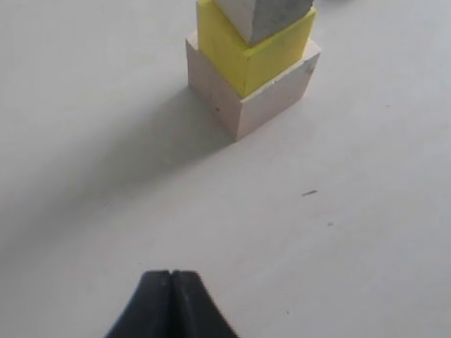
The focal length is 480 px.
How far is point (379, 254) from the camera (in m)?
0.41
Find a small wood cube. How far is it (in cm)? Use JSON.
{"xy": [241, 116], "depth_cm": 40.9}
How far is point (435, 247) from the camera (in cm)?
41.3
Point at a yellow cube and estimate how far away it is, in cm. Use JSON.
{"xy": [247, 67], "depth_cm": 34.0}
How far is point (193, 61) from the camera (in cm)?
42.7
